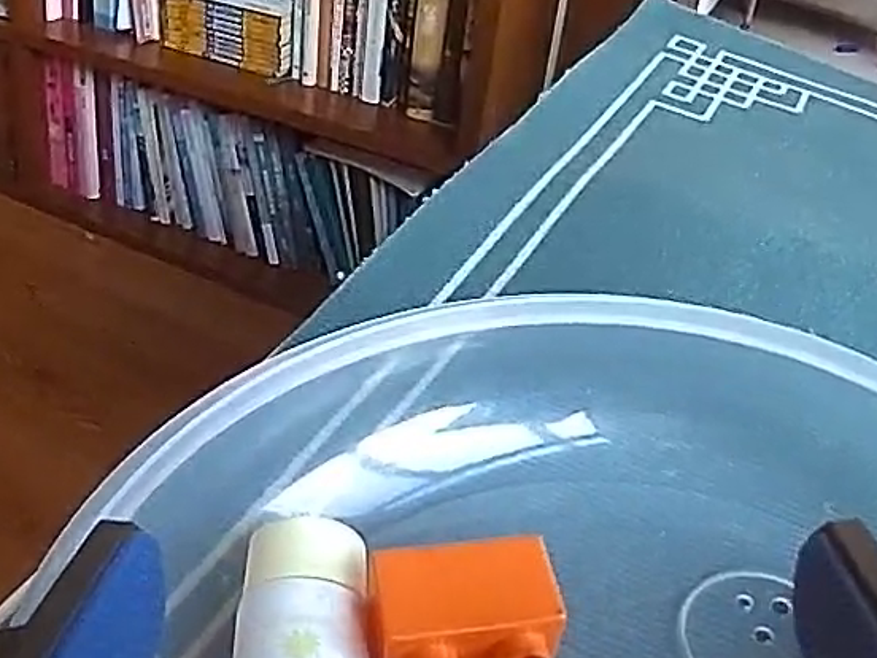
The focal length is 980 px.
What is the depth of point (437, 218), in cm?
31.3
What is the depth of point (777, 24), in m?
3.002
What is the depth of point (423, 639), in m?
0.154
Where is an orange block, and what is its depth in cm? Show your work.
Pixel: (464, 620)
Edges: (372, 643), (564, 623)
Size in the image = sqrt((564 - 372)^2 + (643 - 623)^2) = 193 px
Physical size: about 3.2 cm
Distance = focal length * physical size / size in the image = 980 * 3.2 / 193 = 16.2 cm
